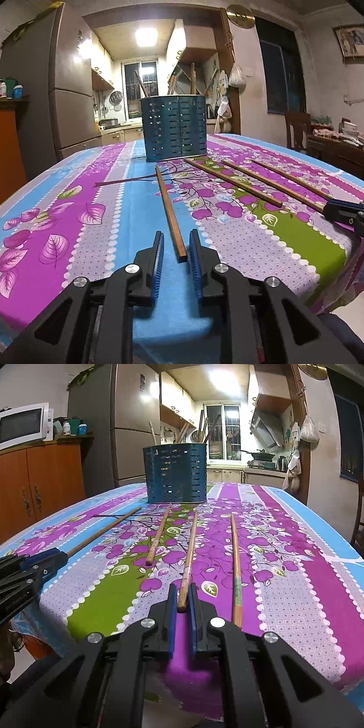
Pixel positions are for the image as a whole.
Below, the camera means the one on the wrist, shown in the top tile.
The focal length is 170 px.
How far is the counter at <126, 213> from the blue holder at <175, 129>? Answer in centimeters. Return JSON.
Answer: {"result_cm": 23.3}
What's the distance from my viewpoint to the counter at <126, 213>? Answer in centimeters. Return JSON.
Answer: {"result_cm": 17.7}
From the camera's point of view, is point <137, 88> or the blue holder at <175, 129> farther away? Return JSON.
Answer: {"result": "point <137, 88>"}
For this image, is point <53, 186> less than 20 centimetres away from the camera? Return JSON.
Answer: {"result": false}
